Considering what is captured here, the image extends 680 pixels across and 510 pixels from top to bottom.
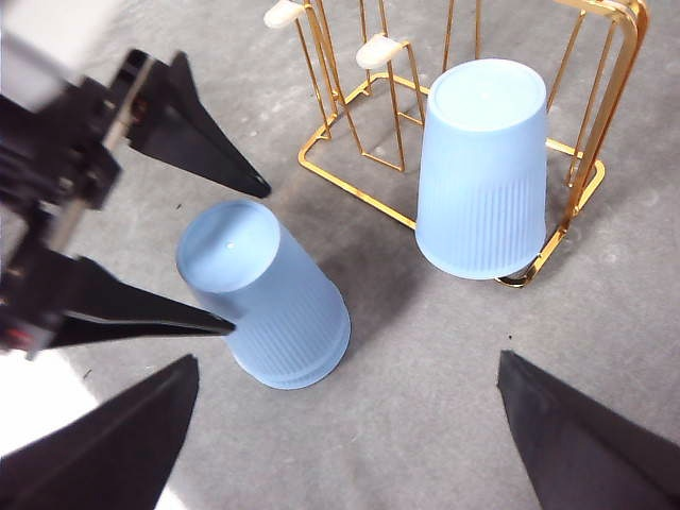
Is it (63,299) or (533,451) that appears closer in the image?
(533,451)

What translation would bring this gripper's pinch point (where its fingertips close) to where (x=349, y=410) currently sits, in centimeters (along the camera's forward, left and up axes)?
(19.3, 0.1, -7.4)

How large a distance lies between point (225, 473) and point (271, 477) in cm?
3.2

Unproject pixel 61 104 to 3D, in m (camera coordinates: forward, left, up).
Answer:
(0.198, 0.118, 0.061)

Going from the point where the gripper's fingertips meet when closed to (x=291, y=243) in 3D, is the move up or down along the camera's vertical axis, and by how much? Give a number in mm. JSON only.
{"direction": "up", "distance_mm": 35}

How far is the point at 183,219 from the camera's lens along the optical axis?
42.7cm

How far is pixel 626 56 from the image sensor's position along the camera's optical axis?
0.741ft

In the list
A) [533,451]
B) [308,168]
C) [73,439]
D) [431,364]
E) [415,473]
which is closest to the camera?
[73,439]

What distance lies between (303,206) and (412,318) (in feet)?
0.453

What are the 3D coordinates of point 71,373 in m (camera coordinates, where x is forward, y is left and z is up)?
(0.372, 0.214, -0.093)

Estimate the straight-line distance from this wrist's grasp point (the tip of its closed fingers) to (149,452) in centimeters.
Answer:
5.0

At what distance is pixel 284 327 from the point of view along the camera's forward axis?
26.5 cm

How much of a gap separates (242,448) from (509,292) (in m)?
0.209

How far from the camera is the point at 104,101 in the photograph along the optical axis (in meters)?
0.210

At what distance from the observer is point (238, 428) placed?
12.79 inches

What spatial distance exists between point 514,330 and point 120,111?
264 mm

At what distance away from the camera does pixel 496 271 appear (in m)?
0.284

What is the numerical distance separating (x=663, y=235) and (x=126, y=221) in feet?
1.421

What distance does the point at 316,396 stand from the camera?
32.5 cm

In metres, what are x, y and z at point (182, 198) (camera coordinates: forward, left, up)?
(0.440, 0.152, 0.051)

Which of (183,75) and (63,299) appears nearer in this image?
(63,299)

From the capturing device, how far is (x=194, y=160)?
255 mm

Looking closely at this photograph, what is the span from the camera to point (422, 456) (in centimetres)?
29.5

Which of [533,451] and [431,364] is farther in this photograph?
[431,364]

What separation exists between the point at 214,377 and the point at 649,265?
12.26 inches

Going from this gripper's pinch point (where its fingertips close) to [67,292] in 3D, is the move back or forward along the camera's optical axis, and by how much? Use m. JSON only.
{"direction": "forward", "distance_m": 0.063}

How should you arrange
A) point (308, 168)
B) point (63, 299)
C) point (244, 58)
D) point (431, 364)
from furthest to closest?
point (244, 58) > point (308, 168) > point (431, 364) > point (63, 299)
